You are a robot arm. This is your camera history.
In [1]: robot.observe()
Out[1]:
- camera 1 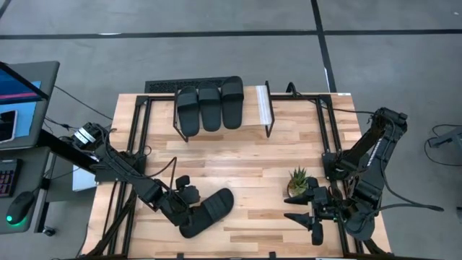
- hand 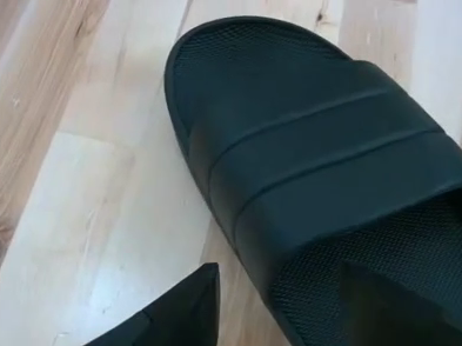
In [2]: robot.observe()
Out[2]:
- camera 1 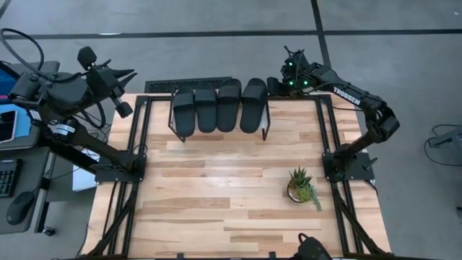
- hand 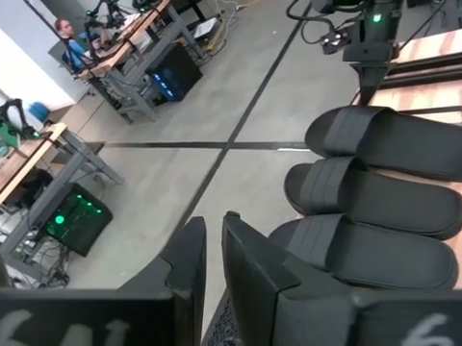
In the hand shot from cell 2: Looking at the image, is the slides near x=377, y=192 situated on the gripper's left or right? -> Right, that's it.
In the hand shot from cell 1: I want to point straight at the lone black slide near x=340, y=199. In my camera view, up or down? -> The gripper should go up.
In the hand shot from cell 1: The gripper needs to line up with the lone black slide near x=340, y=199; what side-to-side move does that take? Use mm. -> 20mm right, approximately.
